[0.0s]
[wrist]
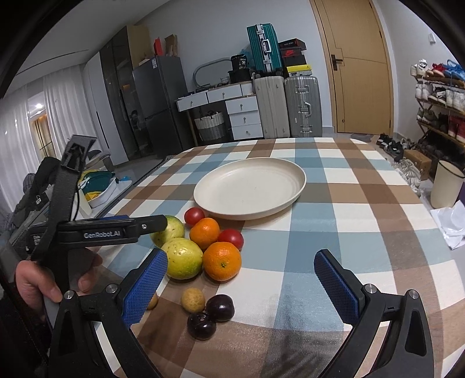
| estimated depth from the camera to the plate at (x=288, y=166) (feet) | 1.1 |
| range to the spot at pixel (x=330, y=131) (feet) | 6.6 |
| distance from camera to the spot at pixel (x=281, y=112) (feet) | 5.4 |
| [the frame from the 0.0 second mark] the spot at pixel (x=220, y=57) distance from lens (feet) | 5.8 |
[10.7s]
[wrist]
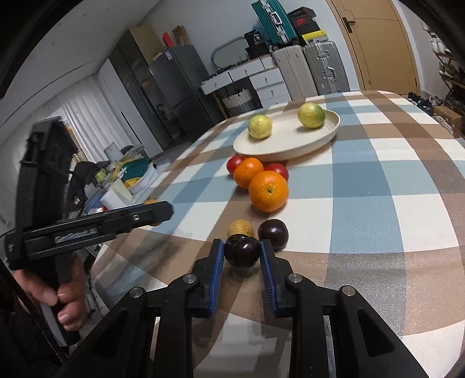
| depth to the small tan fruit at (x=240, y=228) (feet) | 0.5 |
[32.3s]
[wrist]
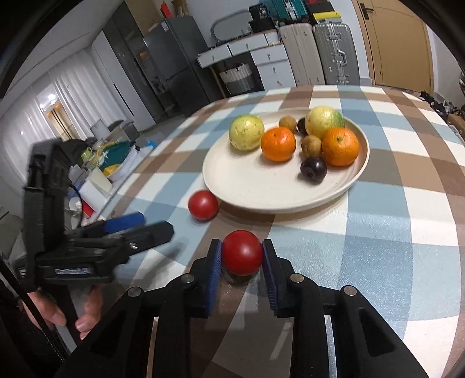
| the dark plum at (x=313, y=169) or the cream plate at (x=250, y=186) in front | dark plum |
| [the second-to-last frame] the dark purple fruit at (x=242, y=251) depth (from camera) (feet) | 0.4 |
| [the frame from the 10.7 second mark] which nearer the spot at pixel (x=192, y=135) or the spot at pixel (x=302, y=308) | spot at pixel (x=302, y=308) |
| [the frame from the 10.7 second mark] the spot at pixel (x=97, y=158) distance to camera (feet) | 8.2 |
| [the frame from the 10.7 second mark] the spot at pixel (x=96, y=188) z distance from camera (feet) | 3.6 |
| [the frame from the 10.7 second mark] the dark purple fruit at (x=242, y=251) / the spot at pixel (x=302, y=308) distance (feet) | 0.2 |
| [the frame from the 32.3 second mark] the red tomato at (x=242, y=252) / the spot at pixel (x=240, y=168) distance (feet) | 0.5 |
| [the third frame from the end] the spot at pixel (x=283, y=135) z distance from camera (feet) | 5.9 |
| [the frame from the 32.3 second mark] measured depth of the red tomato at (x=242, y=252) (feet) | 0.4 |
